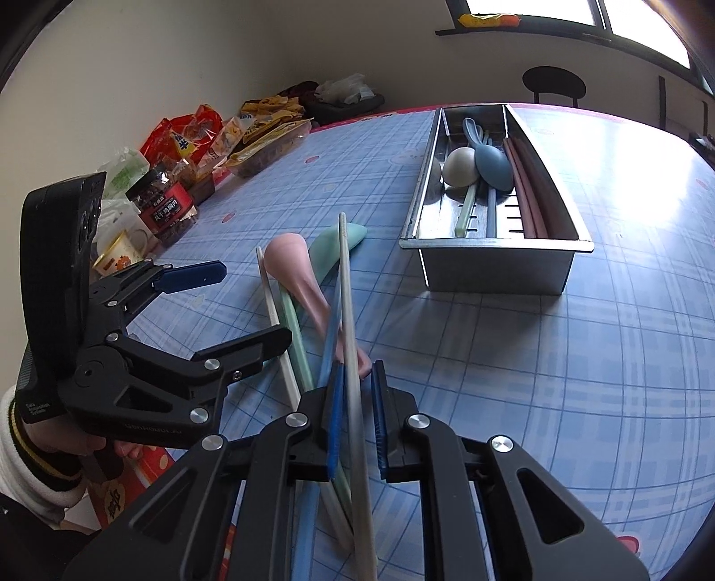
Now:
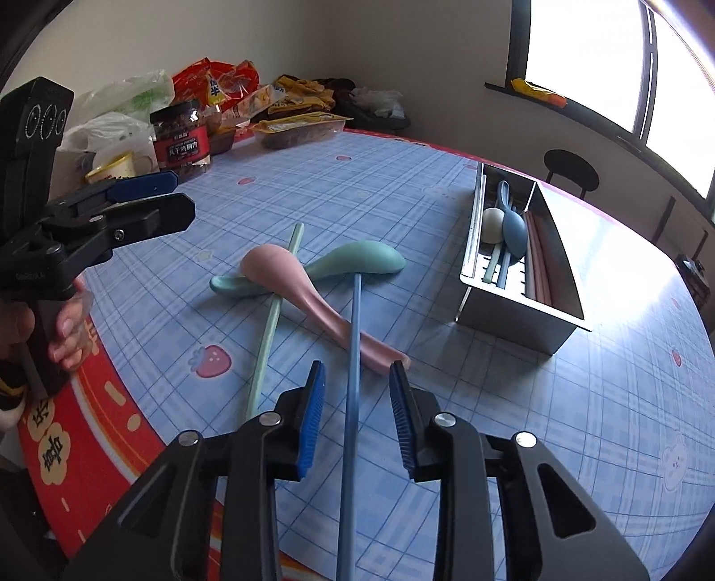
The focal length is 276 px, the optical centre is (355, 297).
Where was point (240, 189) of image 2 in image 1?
[224, 227]
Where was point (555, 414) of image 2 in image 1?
[574, 370]
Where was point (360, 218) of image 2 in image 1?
[327, 213]
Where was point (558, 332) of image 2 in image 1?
[554, 265]
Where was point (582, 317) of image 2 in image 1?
[578, 238]
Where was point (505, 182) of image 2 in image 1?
[468, 118]
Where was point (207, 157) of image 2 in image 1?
[192, 209]
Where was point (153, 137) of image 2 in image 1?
[137, 211]
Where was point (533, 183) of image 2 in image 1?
[502, 108]
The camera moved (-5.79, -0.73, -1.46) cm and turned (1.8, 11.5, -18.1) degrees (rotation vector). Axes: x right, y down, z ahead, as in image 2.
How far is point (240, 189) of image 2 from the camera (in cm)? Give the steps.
Match in image 1: (224, 227)
Lens distortion: too large to triangulate
Estimated depth ≈ 32.5 cm
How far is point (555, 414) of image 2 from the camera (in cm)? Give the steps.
Match in image 1: (574, 370)
Lens distortion: too large to triangulate
Estimated depth ≈ 12.7 cm
